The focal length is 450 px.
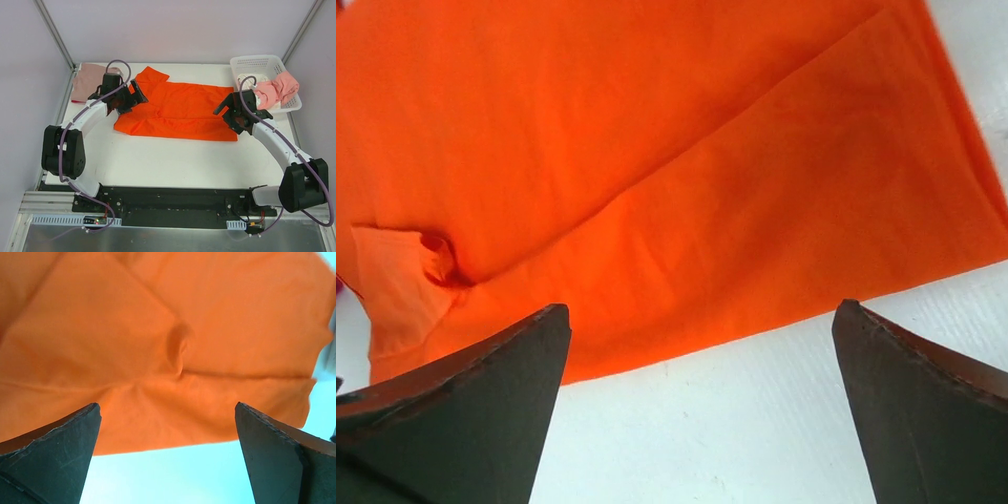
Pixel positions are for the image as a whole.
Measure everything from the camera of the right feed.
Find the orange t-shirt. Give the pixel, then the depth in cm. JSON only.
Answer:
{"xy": [658, 178], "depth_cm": 27.3}

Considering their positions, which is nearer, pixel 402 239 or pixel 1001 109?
pixel 1001 109

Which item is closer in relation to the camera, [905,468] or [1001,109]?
[905,468]

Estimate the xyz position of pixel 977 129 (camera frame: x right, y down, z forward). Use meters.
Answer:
(0.131, -0.053, 0.185)

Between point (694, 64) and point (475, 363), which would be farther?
point (694, 64)

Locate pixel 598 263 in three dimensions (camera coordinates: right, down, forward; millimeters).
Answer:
(-50, 7, 317)

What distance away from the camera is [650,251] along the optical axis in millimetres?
292

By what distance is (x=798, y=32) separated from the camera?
8.25 inches

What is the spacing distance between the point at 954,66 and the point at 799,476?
250 mm

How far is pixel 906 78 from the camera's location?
19.2cm

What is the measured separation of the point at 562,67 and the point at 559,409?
0.887ft

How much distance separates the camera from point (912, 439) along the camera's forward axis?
9.0 centimetres

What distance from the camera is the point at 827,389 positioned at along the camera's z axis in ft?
0.848

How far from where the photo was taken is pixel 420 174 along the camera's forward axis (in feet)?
1.282

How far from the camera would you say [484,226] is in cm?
36.8

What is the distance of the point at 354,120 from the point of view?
41.7cm

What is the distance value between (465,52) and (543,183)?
104 mm

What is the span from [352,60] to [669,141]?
308mm
